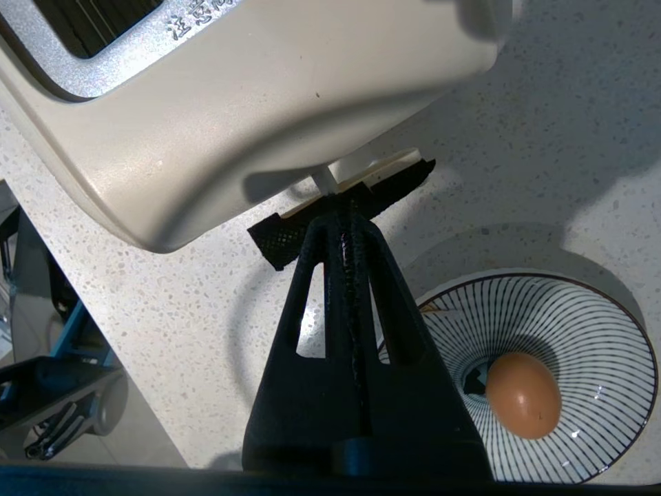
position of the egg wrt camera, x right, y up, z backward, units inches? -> (5.4, -3.5, -10.8)
